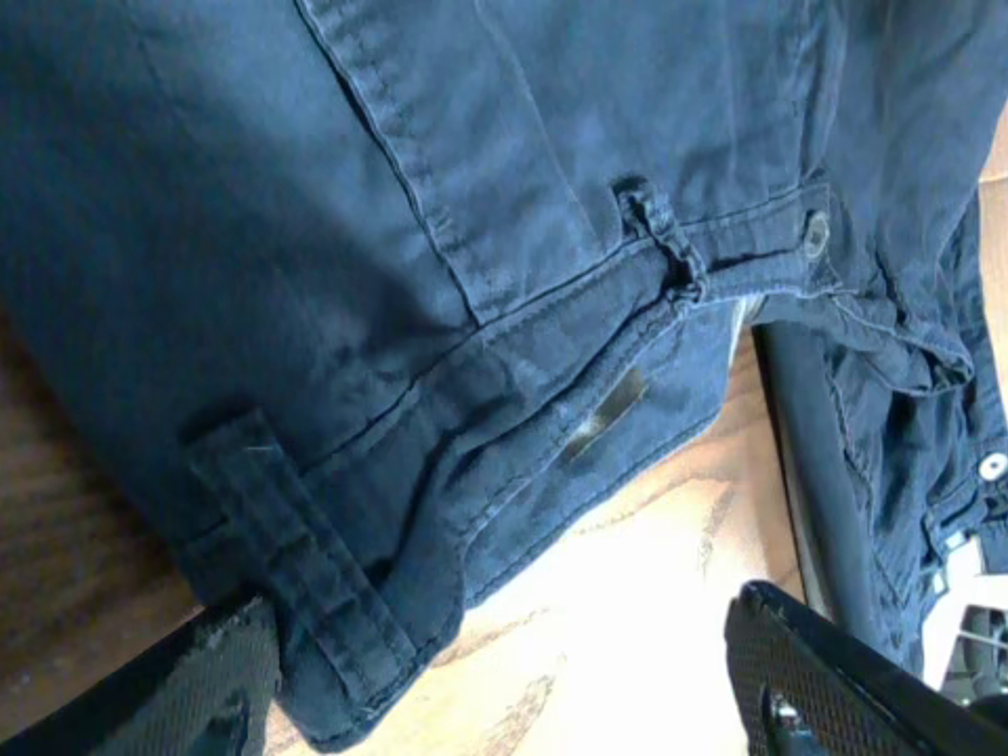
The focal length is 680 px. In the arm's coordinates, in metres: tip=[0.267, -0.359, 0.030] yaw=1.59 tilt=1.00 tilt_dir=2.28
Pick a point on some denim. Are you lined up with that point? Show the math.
Denim: pixel (366, 227)
Spot straight below the gripper: (383, 596)
Offset right in the image ≈ 0.000 m
Offset up in the image ≈ 0.063 m
Image right, in the arm's axes = (cos(yaw), sin(yaw)) = (cos(1.59), sin(1.59)) = (-0.019, 1.000)
Image up, in the arm's axes = (-sin(yaw), cos(yaw)) = (-1.000, -0.019)
Move = offset right · image right + offset up · image up = 0.000 · (-0.019, 1.000) + 0.063 · (-1.000, -0.019) = (-0.063, -0.001) m
New position = tip + move = (0.267, -0.359) + (-0.063, -0.001) = (0.204, -0.360) m
Length of the move = √((-0.063)² + (-0.001)²) = 0.063 m
Lined up (within 0.02 m)? 0.063 ≥ 0.02, so no
